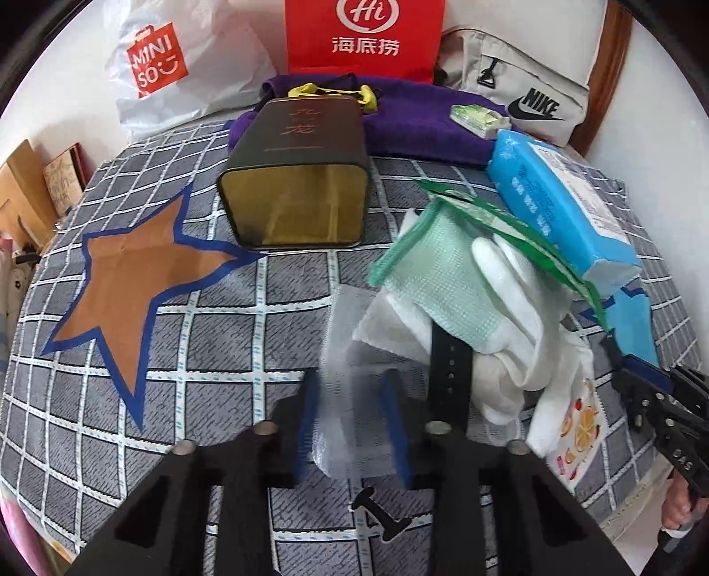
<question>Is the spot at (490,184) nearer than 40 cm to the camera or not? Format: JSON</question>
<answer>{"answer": true}</answer>
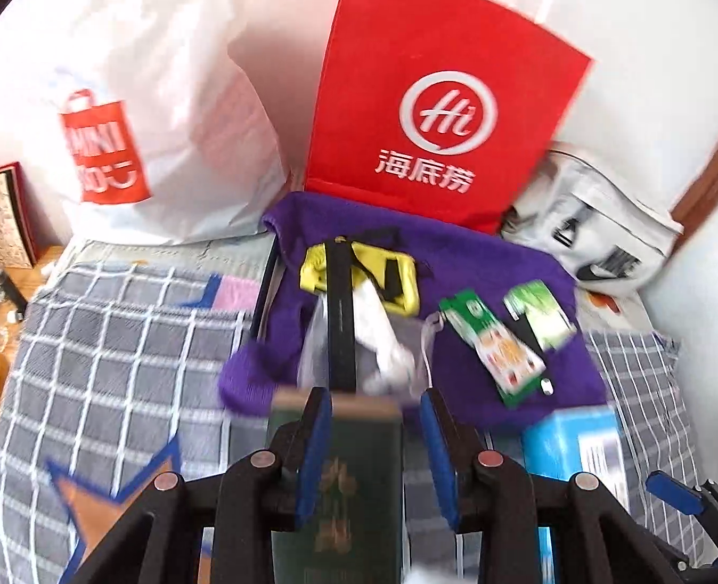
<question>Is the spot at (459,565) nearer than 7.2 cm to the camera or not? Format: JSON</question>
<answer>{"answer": false}</answer>
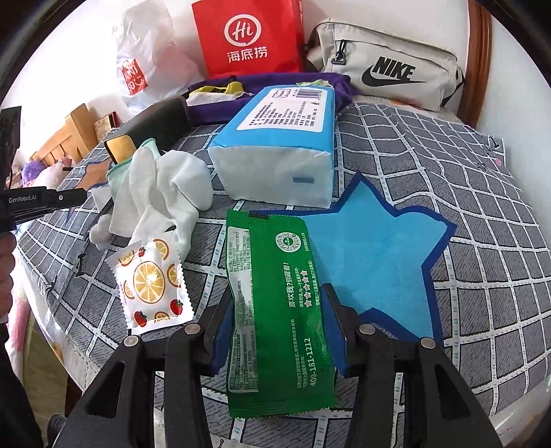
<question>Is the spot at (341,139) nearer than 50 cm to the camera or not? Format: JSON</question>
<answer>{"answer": true}</answer>
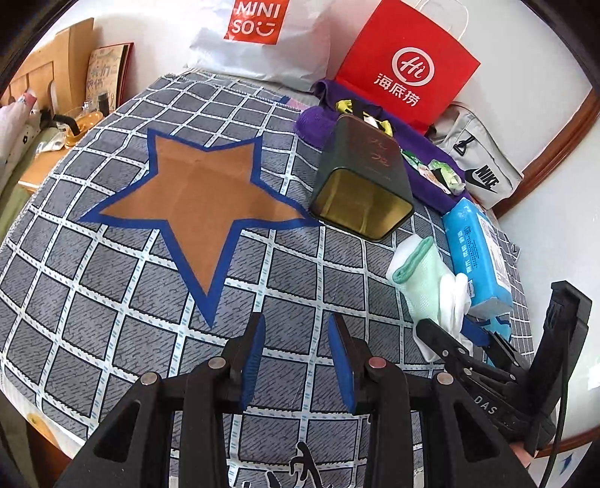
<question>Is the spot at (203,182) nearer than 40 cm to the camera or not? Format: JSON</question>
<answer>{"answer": true}</answer>
